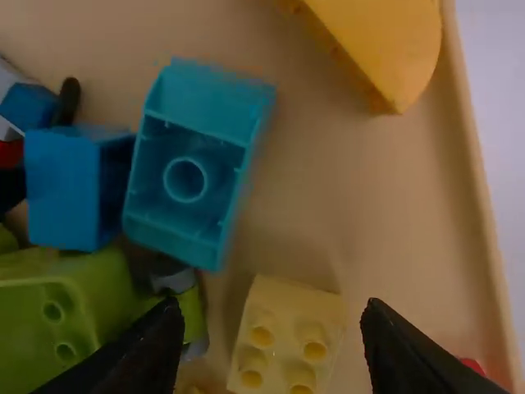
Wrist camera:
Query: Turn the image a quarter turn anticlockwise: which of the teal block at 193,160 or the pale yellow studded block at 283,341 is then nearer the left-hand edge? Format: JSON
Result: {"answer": "the teal block"}
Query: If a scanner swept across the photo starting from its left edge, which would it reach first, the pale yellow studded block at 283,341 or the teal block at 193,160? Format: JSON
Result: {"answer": "the teal block"}
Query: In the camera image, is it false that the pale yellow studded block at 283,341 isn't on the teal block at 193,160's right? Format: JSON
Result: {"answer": "yes"}
